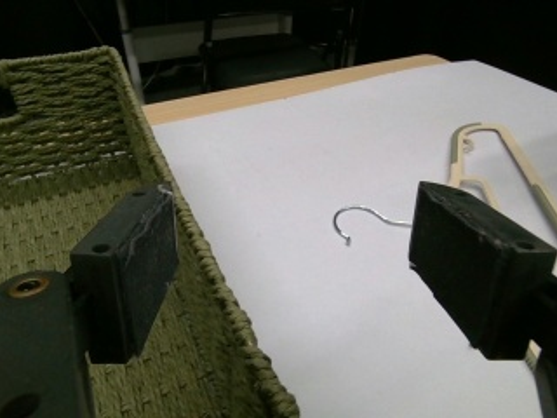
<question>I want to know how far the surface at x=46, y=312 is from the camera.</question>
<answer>Looks like 6.1 centimeters.</answer>
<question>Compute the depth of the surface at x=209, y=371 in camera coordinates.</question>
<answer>That's 22.9 centimeters.</answer>
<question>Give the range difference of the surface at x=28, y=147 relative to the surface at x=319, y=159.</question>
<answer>Close to -7.6 centimeters.</answer>
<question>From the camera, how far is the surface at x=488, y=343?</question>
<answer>7.8 centimeters from the camera.</answer>
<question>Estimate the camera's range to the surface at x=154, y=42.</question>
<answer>The surface at x=154, y=42 sits about 163.1 centimeters away.</answer>
